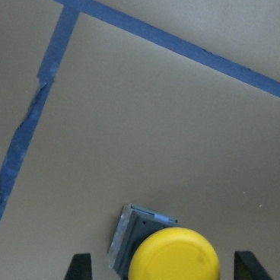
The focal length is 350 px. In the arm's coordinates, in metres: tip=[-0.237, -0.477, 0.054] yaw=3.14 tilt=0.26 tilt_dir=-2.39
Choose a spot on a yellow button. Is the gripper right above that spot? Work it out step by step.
Yellow button: pixel (174, 274)
Going straight down, the gripper lands at: (162, 272)
Offset right in the picture ≈ 0.001 m
Offset up in the picture ≈ 0.003 m
Picture right, in the arm's axes = (cos(yaw), sin(yaw)) = (cos(3.14), sin(3.14)) = (-1.000, 0.002)
Picture up, in the arm's axes = (-sin(yaw), cos(yaw)) = (-0.002, -1.000)
Move = offset right × picture right + offset up × picture up = 0.001 × (-1.000, 0.002) + 0.003 × (-0.002, -1.000) = (-0.001, -0.003) m
New position = tip + move = (-0.237, -0.477) + (-0.001, -0.003) = (-0.238, -0.480) m
Distance to move = √((-0.001)² + (-0.003)²) = 0.003 m
Lined up (within 0.02 m)? 0.003 < 0.02, so yes
